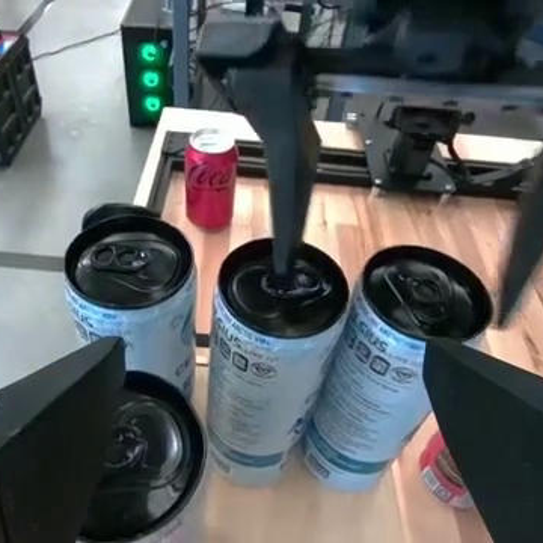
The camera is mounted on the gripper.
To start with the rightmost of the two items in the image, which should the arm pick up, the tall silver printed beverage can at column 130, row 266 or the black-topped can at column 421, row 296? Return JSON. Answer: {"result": "the black-topped can"}
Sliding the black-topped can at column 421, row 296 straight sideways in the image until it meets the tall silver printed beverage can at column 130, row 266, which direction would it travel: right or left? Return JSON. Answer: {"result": "left"}
